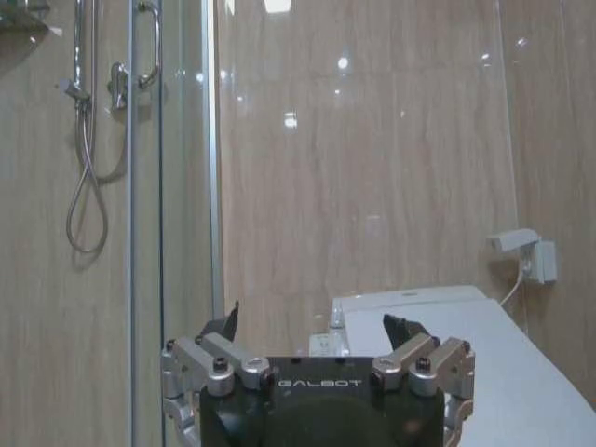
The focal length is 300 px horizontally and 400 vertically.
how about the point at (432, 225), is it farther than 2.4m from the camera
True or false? false
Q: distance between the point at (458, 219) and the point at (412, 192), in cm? approx. 17.2cm
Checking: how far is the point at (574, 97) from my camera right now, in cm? approx. 85.5cm
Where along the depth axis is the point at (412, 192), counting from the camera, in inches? approx. 42.1in
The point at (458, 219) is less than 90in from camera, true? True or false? true
